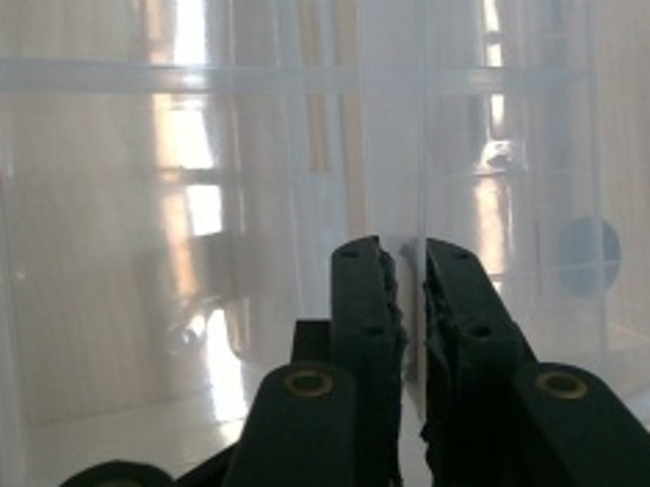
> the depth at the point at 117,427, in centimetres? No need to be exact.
27 cm from the camera.
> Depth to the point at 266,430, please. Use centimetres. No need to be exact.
I'd estimate 6 cm.
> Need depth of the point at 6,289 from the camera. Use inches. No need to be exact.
Somewhere near 10 in.
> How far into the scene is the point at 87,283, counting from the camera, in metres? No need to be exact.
Its depth is about 0.26 m.
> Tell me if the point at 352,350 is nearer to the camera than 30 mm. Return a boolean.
false
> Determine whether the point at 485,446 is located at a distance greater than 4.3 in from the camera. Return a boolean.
false
